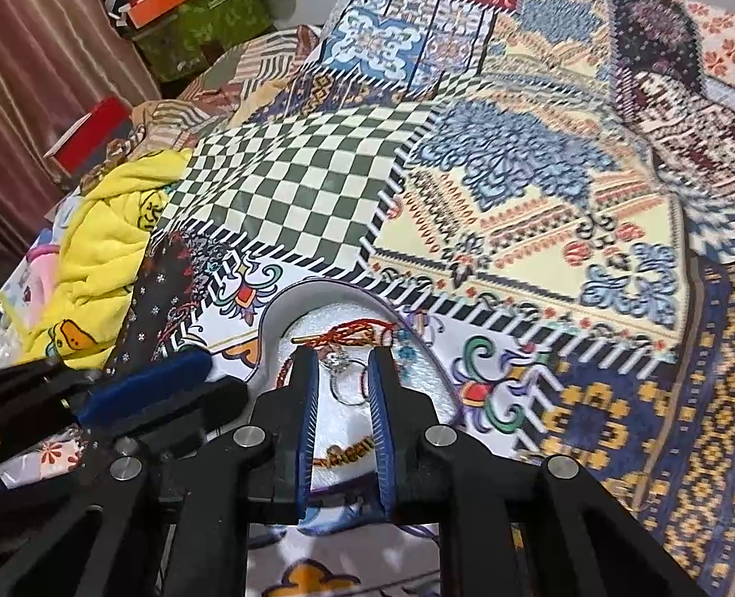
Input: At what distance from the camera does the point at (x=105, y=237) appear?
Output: Roughly 415 millimetres.
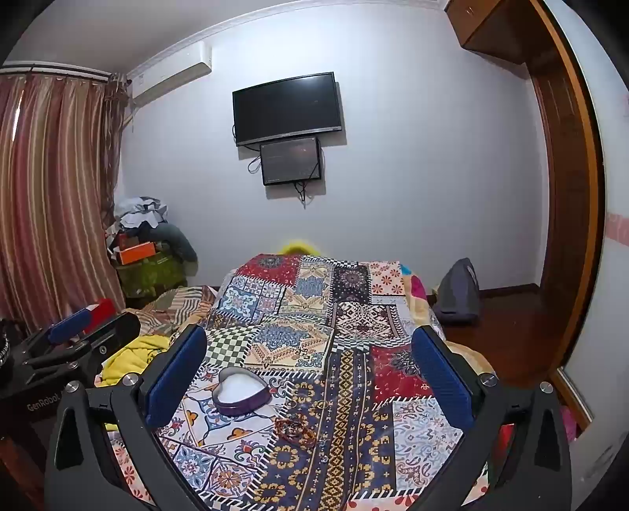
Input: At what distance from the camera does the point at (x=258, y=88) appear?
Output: Roughly 1362 millimetres.
